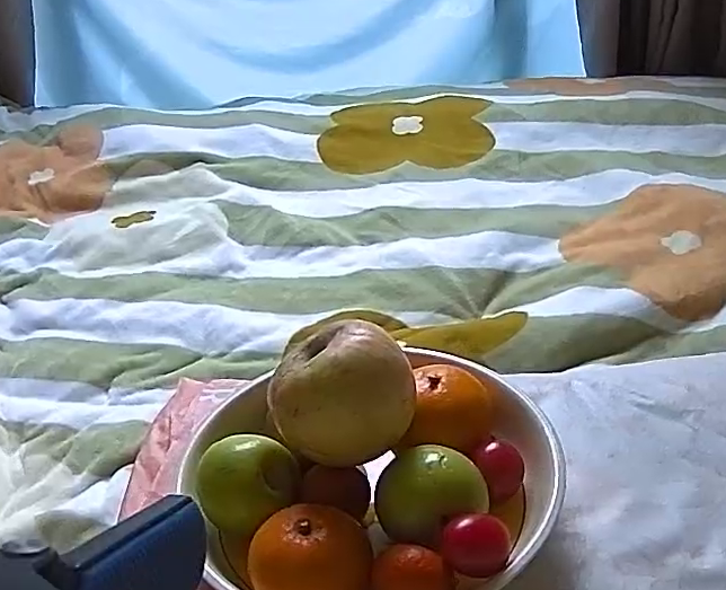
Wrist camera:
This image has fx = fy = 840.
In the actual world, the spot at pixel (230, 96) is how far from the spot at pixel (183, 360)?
0.95 m

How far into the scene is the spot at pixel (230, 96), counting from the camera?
1.71 m

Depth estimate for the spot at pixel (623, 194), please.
1.09 m

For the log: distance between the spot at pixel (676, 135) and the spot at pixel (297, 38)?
0.81 m

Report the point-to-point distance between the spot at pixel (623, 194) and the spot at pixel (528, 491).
0.75 m

